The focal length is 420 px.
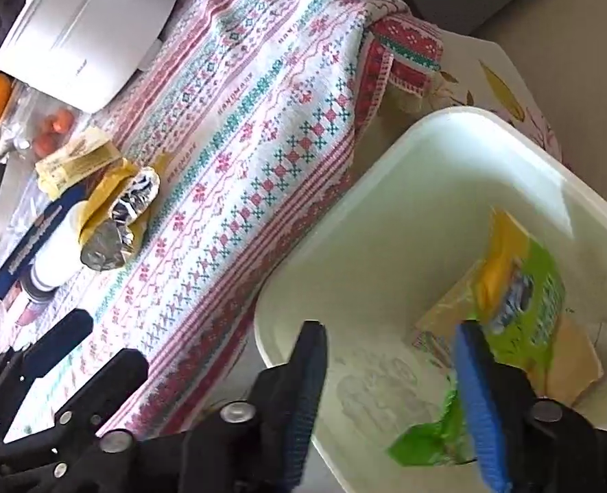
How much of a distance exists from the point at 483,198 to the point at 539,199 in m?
0.073

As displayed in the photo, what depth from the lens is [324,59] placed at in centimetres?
23.8

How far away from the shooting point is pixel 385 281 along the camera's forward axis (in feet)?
1.206

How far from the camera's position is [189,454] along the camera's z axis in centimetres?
6.8

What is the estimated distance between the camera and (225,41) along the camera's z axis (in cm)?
34.2

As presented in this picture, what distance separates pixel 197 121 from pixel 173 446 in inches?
11.93

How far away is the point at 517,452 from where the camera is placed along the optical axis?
0.208 feet

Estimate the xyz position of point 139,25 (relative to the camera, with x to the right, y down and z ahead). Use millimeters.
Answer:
(-205, -249, 422)

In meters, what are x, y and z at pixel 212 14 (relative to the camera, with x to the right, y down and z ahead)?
(-0.103, -0.233, 0.382)

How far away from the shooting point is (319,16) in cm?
25.3

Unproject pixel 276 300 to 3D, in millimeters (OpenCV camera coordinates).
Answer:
(-20, 39, 307)

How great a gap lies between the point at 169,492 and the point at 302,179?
0.205 meters

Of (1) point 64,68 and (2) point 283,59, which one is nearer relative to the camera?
(2) point 283,59

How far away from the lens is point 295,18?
29.1cm

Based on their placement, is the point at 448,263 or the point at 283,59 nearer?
the point at 283,59

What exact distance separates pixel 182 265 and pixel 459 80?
23.9cm

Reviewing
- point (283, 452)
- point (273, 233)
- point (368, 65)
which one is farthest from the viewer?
point (273, 233)

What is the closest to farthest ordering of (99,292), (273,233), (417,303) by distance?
(273,233)
(99,292)
(417,303)

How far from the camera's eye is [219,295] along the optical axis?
27.5cm

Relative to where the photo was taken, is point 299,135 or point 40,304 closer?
point 299,135

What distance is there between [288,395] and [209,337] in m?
0.219

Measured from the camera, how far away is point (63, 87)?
1.434ft
